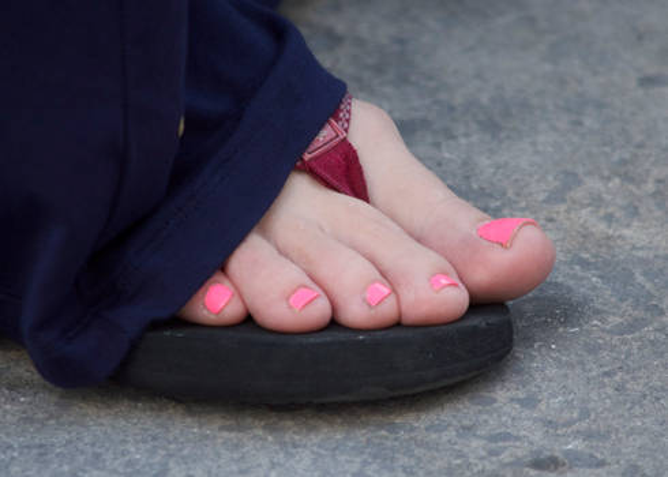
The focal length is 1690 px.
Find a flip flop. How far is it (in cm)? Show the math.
Location: (315, 360)
Edges: (113, 376), (511, 346)
Size in pixels = √((511 - 113)² + (376 - 346)²) = 399 px
Real size ≈ 10.5 cm
Depth = focal length · real size / size in pixels = 1690 · 10.5 / 399 = 44.5 cm
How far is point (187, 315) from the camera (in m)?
0.45
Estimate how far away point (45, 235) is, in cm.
43.6
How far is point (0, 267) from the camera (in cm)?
45.3
